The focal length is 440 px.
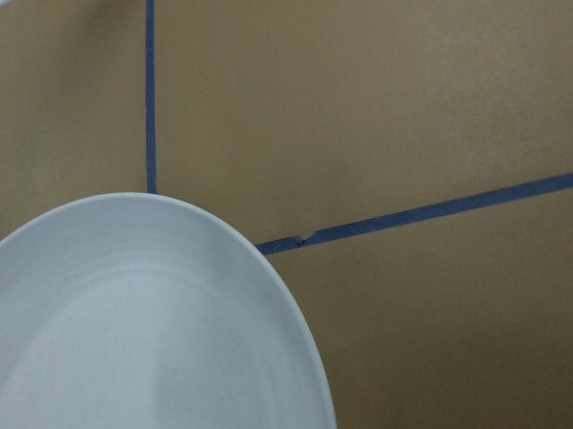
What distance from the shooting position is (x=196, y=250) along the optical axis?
198 mm

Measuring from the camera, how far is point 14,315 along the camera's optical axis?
0.216 m

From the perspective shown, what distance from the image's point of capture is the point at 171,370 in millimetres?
198

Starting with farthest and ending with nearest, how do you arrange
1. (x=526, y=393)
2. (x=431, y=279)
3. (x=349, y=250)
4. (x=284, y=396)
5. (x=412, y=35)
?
(x=412, y=35)
(x=349, y=250)
(x=431, y=279)
(x=526, y=393)
(x=284, y=396)

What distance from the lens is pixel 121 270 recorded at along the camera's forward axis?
212 millimetres

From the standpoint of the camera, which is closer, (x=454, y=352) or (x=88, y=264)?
(x=88, y=264)

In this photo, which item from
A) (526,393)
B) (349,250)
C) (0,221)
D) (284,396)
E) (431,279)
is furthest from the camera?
(0,221)

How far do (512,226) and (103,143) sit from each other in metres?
0.362

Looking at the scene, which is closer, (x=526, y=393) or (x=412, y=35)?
(x=526, y=393)

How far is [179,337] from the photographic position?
201mm

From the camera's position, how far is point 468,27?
33.7cm

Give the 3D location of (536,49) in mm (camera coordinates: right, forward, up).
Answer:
(178, 313, 118)

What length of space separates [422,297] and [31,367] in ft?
0.732

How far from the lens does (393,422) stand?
269mm

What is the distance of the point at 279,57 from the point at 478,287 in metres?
0.251

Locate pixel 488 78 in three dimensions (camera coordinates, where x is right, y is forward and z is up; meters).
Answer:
(0.146, 0.319, 0.099)

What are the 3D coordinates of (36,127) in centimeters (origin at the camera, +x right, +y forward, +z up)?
(-26.2, 47.2, 9.2)

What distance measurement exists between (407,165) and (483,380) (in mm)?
149

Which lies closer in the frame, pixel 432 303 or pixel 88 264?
pixel 88 264

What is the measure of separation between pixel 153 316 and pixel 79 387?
1.88 inches

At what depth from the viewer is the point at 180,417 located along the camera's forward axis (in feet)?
0.629

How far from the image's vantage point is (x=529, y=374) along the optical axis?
0.829 ft

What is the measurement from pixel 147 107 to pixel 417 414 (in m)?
0.345
